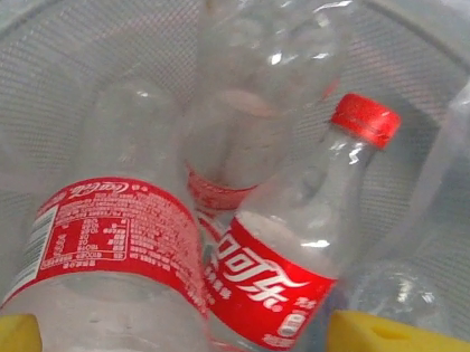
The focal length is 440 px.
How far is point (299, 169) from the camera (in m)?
0.22
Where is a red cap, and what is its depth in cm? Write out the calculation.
Position in the image: (360, 115)
Opposite edges: (339, 104), (394, 133)
Apparent span = sqrt((394 - 339)**2 + (133 - 104)**2) = 62 px
Actual span ~ 2.9 cm
Distance = focal length * actual span / apparent span = 440 * 2.9 / 62 = 20.6 cm
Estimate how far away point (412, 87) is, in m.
0.22
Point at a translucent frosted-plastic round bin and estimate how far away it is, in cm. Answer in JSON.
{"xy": [420, 40], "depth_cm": 20.2}
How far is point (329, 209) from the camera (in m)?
0.22
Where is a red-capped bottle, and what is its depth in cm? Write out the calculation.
Position in the image: (290, 241)
Opposite edges: (220, 339), (388, 108)
Apparent span = sqrt((388 - 220)**2 + (339 - 108)**2) = 286 px
Actual span ~ 13.7 cm
Distance = focal length * actual span / apparent span = 440 * 13.7 / 286 = 21.1 cm
